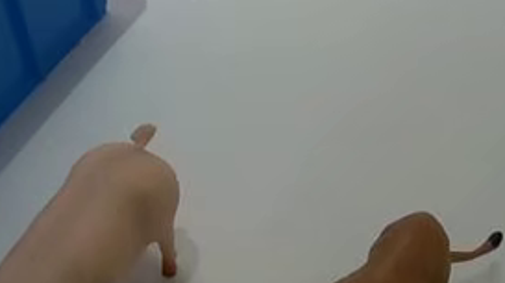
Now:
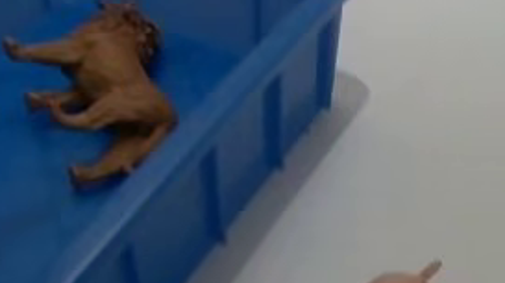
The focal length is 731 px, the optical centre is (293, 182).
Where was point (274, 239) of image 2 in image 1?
[34, 147]
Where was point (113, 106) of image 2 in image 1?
out of view
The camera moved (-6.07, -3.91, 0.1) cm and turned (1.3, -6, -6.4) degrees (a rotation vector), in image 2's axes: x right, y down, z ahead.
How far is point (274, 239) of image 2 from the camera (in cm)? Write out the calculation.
Match in image 1: (34, 147)
Lens distortion: small
Corrected for the turn = (34, 147) rotated by (-1.3, 6, 6.4) degrees = (122, 141)
Disparity in x = 122 - 274 = -152 px
Pixels from centre = 122 - 293 = -171 px
Depth = (focal length * move right - pixels from centre * move ahead) / disparity = (731 * (-6.07) - (-171) * 0.1) / (-152) = (-4437.17 - (-17.1)) / (-152) = -4420.07 / (-152) = 29.1 cm
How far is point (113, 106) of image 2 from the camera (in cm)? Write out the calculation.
Match in image 1: out of view, so can't triangulate
Estimated depth ~ 30.2 cm
